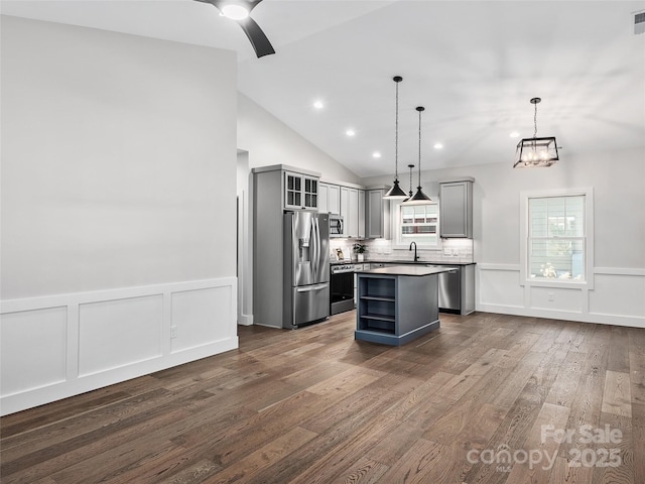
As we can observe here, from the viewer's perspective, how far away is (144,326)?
12.4 ft

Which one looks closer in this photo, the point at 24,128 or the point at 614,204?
the point at 24,128

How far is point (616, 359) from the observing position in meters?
4.30

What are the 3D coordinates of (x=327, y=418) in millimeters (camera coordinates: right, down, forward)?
(32, 1252, 2830)

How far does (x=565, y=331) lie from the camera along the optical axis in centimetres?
565

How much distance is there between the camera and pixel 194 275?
166 inches

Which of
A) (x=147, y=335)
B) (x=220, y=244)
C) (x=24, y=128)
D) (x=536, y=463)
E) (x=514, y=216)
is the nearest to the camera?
(x=536, y=463)

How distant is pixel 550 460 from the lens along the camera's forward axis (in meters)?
2.30

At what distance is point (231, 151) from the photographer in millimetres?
4613

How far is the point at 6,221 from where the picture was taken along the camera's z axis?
292cm

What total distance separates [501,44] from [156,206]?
3779 mm

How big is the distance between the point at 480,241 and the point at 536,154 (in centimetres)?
299

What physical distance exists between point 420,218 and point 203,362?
523 centimetres

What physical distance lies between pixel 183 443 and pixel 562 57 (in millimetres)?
4833

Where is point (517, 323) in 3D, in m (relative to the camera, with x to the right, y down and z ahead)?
(3.02, 1.26, 6.19)

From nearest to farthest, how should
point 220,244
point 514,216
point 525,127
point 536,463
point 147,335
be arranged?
1. point 536,463
2. point 147,335
3. point 220,244
4. point 525,127
5. point 514,216

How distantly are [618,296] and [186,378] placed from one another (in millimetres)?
6227

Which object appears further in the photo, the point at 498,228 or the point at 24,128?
the point at 498,228

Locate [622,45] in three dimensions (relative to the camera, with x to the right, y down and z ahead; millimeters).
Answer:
(2882, -1884, 3844)

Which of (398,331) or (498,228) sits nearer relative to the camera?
(398,331)

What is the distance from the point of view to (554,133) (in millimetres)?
5844

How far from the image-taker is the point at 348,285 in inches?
283

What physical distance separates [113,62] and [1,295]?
7.01ft
